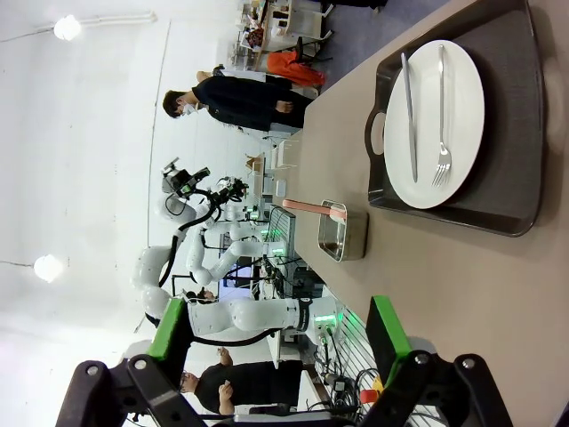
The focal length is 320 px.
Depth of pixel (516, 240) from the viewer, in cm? 29.6 cm
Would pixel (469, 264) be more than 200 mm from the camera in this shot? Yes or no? yes
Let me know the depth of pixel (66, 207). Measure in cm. 385.4 cm
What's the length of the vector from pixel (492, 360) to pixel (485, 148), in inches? 10.3 in
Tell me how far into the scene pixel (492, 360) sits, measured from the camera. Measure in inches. 12.0 in
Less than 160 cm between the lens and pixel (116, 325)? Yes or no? no
